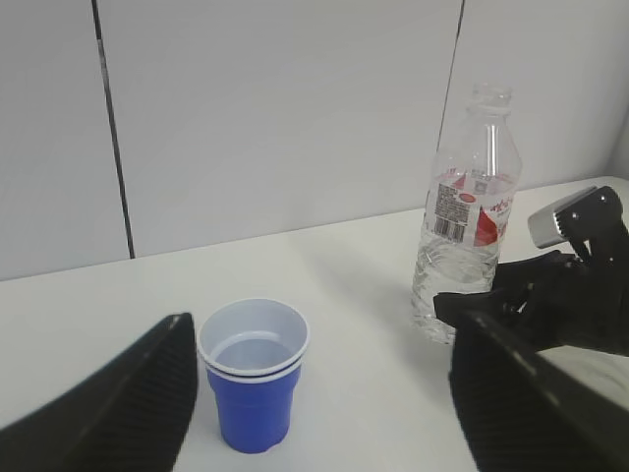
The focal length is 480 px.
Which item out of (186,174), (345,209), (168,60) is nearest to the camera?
(168,60)

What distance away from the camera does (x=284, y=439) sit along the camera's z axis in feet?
1.154

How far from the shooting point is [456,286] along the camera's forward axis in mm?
417

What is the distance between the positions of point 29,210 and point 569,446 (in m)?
0.522

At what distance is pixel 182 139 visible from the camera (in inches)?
20.14

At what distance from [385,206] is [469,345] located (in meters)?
0.569

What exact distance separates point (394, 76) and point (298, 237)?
0.229 m

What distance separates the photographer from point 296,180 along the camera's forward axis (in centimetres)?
59.0

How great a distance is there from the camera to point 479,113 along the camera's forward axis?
15.26 inches

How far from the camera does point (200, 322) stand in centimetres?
46.0

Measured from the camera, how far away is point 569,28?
0.668 meters

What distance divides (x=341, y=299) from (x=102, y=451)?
1.428ft

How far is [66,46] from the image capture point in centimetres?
43.2

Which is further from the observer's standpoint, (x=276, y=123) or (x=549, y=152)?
(x=549, y=152)

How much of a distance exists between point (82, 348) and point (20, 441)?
399 mm

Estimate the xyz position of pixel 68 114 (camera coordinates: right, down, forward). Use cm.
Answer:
(-23.1, -9.9, 45.8)

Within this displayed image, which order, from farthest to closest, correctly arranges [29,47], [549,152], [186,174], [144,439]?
[549,152] → [186,174] → [29,47] → [144,439]

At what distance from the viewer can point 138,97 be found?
0.476 metres

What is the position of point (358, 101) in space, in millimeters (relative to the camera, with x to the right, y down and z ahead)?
(52, -141, 577)

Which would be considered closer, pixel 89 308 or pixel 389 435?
pixel 389 435

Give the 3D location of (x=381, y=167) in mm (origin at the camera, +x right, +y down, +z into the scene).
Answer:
(88, -69, 632)

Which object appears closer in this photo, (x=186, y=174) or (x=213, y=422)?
(x=213, y=422)

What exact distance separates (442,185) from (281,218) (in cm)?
25.6
